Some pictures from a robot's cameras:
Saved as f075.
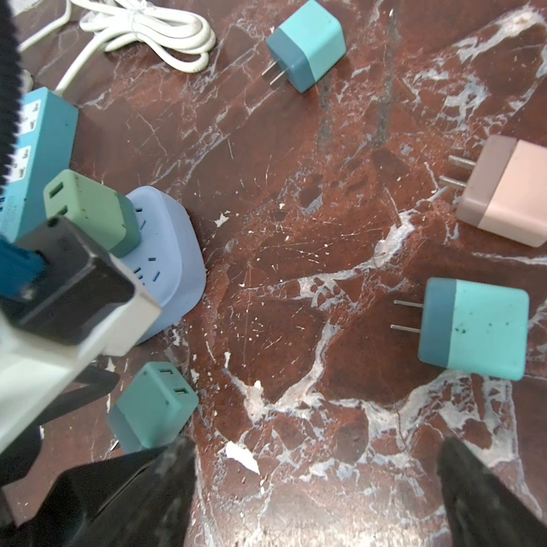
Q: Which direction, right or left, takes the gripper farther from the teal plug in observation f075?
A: left
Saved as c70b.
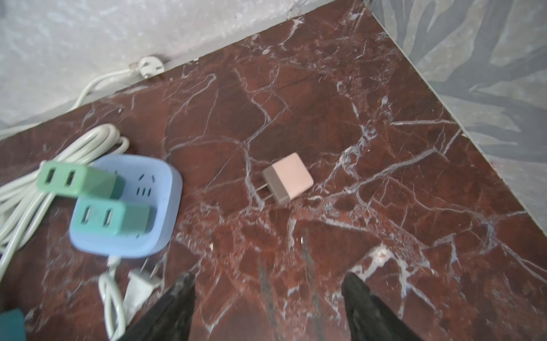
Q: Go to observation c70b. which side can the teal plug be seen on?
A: left
